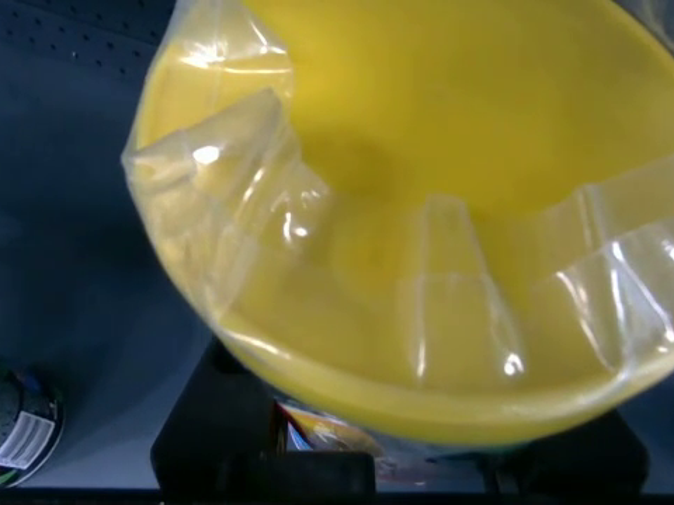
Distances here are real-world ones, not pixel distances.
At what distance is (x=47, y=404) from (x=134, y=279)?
8.9 cm

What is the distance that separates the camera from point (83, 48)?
0.379m

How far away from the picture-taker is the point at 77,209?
32.5 centimetres

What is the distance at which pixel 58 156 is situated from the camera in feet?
1.148

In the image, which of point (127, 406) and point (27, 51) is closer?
point (127, 406)

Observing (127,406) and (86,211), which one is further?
(86,211)

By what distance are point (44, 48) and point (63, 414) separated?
0.329 m

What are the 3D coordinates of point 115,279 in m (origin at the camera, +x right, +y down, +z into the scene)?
(-0.145, 0.018, 0.298)

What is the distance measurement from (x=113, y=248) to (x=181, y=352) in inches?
3.77

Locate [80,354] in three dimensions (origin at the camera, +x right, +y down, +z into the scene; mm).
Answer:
(-154, 61, 271)

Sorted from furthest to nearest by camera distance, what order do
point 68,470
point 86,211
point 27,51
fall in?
point 27,51, point 86,211, point 68,470

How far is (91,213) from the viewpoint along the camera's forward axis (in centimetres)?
32.3

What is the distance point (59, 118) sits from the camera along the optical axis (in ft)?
1.217

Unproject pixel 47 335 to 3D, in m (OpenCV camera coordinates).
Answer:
(-0.178, 0.051, 0.277)

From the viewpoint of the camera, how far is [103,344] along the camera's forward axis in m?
0.274

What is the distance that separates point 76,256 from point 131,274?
0.042 meters

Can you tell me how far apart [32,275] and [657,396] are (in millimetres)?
396

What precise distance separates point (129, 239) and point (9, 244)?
3.23 inches

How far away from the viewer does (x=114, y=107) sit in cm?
37.9

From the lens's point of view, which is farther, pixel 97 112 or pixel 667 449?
pixel 97 112

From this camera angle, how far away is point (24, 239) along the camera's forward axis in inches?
12.27

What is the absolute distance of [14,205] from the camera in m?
0.326

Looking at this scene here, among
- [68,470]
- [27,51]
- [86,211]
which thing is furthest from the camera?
[27,51]
